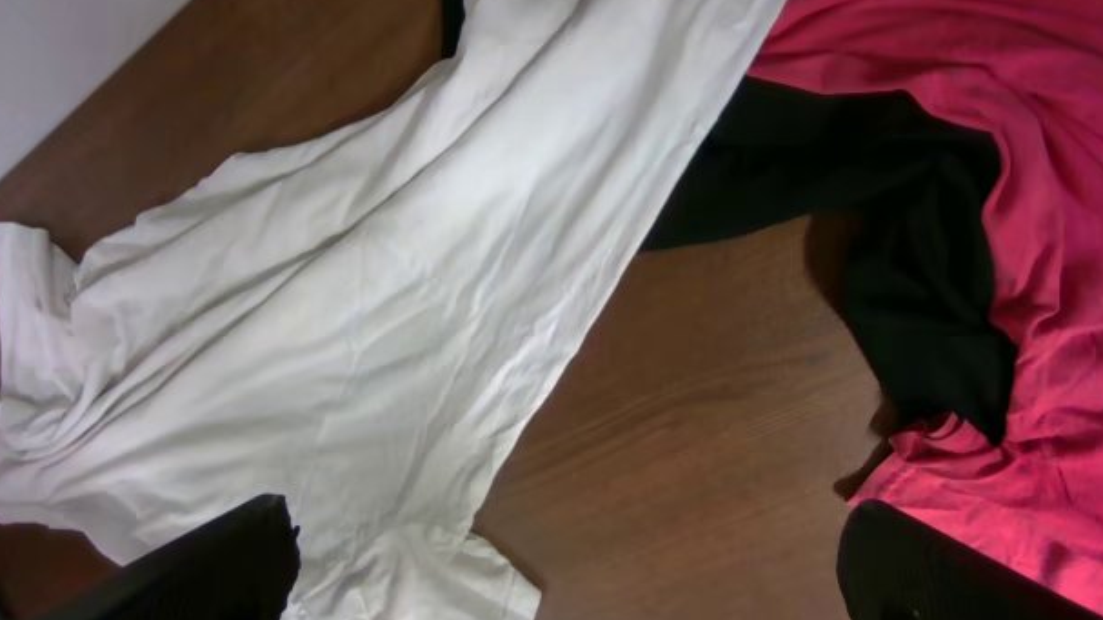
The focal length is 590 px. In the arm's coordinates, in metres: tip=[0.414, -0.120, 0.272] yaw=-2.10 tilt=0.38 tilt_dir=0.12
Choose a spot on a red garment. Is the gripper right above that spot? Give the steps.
Red garment: at (1022, 62)
Where the gripper would land: (677, 314)
Offset right in the image ~ 0.159 m
Offset up in the image ~ 0.131 m
Image right, in the arm's axes = (cos(yaw), sin(yaw)) = (cos(-2.10), sin(-2.10)) = (-0.505, -0.863)
Image up, in the arm's axes = (-sin(yaw), cos(yaw)) = (0.863, -0.505)
Move = offset right * image right + offset up * image up = 0.159 * (-0.505, -0.863) + 0.131 * (0.863, -0.505) = (0.033, -0.203) m
Goal = tip + move = (0.414, -0.120) + (0.033, -0.203) = (0.447, -0.323) m
Length of the move = sqrt(0.033**2 + (-0.203)**2) = 0.206 m
Lined up (within 0.02 m)? 0.206 >= 0.02, so no
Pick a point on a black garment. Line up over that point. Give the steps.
Black garment: at (804, 151)
Where the gripper would land: (677, 314)
Offset right in the image ~ 0.066 m
Offset up in the image ~ 0.094 m
Image right, in the arm's axes = (cos(yaw), sin(yaw)) = (cos(-2.10), sin(-2.10)) = (-0.505, -0.863)
Image up, in the arm's axes = (-sin(yaw), cos(yaw)) = (0.863, -0.505)
Move = offset right * image right + offset up * image up = 0.066 * (-0.505, -0.863) + 0.094 * (0.863, -0.505) = (0.048, -0.104) m
Goal = tip + move = (0.414, -0.120) + (0.048, -0.104) = (0.462, -0.224) m
Length of the move = sqrt(0.048**2 + (-0.104)**2) = 0.115 m
Already lined up (within 0.02 m)? 0.115 >= 0.02, so no
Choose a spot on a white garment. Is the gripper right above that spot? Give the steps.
White garment: at (304, 342)
Where the gripper would land: (677, 314)
Offset right in the image ~ -0.266 m
Offset up in the image ~ -0.030 m
Image right, in the arm's axes = (cos(yaw), sin(yaw)) = (cos(-2.10), sin(-2.10)) = (-0.505, -0.863)
Image up, in the arm's axes = (-sin(yaw), cos(yaw)) = (0.863, -0.505)
Move = offset right * image right + offset up * image up = -0.266 * (-0.505, -0.863) + (-0.030) * (0.863, -0.505) = (0.108, 0.245) m
Goal = tip + move = (0.414, -0.120) + (0.108, 0.245) = (0.522, 0.125) m
Length of the move = sqrt(0.108**2 + 0.245**2) = 0.268 m
Lined up (within 0.02 m)? 0.268 >= 0.02, so no
